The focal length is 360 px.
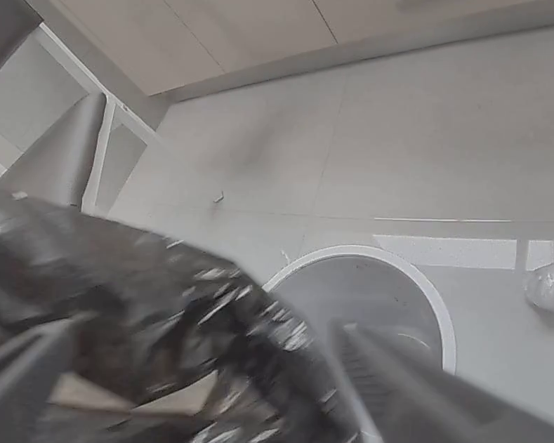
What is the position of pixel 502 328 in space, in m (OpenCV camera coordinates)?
(0.324, 0.162, 0.500)

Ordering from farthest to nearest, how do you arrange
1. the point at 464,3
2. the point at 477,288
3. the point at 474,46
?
the point at 474,46
the point at 464,3
the point at 477,288

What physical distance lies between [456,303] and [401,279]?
236mm

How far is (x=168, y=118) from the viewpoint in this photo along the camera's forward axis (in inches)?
52.46

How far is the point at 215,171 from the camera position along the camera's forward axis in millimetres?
1017

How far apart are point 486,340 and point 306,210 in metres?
0.423

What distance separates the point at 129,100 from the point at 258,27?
25.21 inches

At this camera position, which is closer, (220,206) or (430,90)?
(430,90)

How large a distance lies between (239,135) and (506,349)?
2.741 ft

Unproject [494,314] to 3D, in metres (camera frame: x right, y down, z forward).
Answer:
(0.318, 0.144, 0.515)

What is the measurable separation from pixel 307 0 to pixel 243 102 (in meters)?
0.454

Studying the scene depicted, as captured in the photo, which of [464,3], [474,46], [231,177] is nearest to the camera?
[464,3]

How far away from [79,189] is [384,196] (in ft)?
1.786

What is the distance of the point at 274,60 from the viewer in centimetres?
93.0

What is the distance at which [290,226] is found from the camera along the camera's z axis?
794 mm

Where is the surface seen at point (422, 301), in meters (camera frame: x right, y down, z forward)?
(0.143, 0.080, 0.360)

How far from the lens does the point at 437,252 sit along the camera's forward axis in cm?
60.8

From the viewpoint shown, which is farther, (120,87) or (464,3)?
(120,87)

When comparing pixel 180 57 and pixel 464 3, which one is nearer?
pixel 464 3

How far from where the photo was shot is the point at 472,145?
65.6cm

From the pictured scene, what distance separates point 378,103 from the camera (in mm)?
832

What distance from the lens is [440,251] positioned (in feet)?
1.985

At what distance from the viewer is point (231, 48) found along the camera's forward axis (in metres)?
0.932
